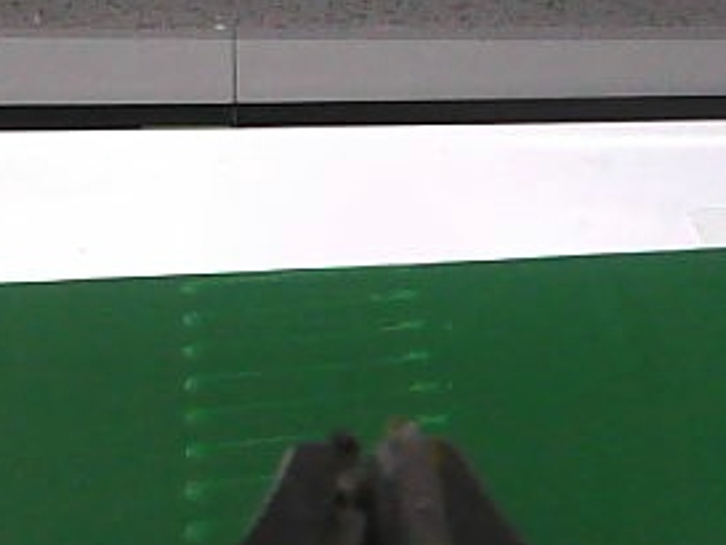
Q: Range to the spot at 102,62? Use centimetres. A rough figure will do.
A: 62 cm
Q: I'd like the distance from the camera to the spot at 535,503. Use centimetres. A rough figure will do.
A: 38 cm
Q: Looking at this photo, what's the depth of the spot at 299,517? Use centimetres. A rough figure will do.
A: 10 cm
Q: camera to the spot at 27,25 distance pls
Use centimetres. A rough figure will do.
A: 60 cm
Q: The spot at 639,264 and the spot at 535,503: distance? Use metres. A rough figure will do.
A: 0.12 m
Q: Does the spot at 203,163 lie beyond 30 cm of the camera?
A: Yes
